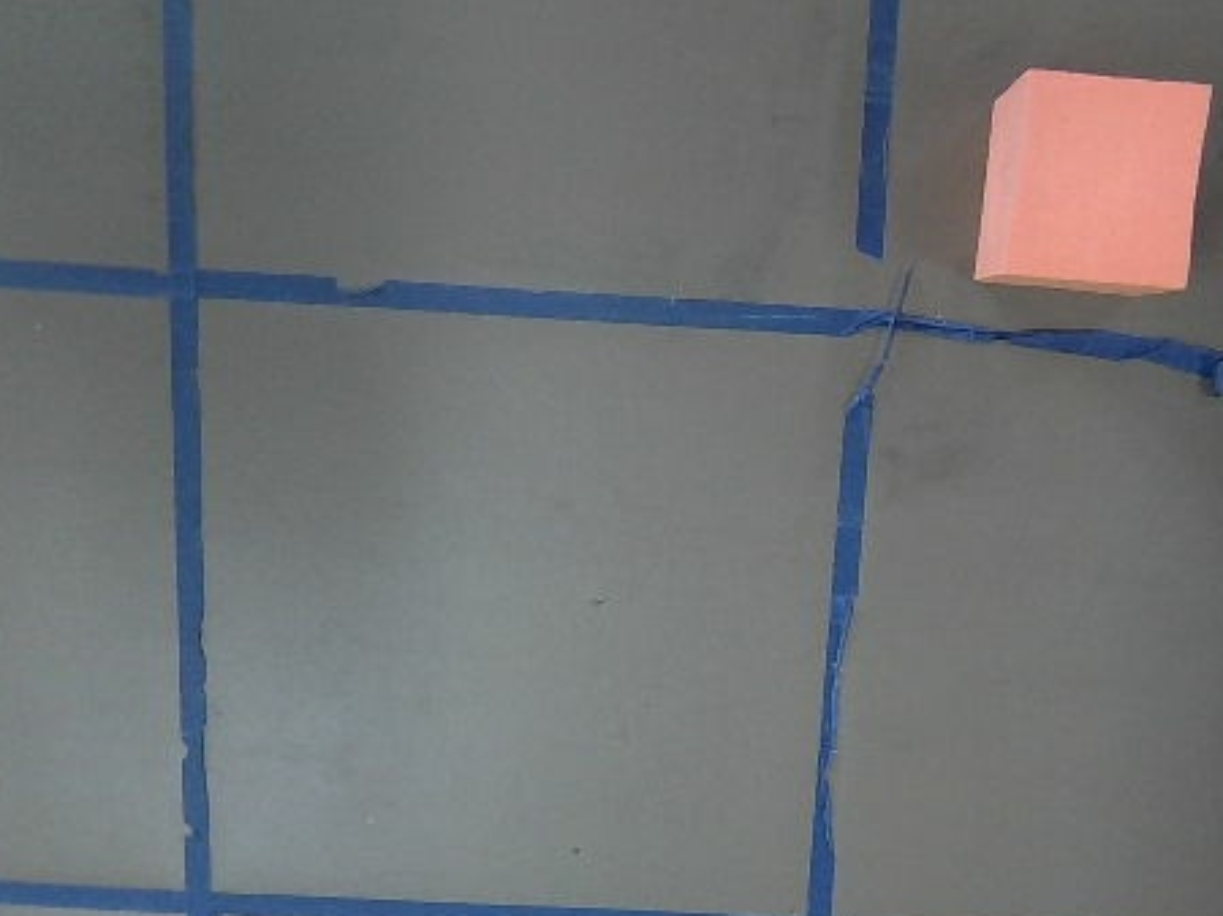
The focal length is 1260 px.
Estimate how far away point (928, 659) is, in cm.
48.0
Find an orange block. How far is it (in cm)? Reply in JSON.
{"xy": [1093, 156], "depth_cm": 38.8}
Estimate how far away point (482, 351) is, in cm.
45.3
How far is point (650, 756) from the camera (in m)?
0.485
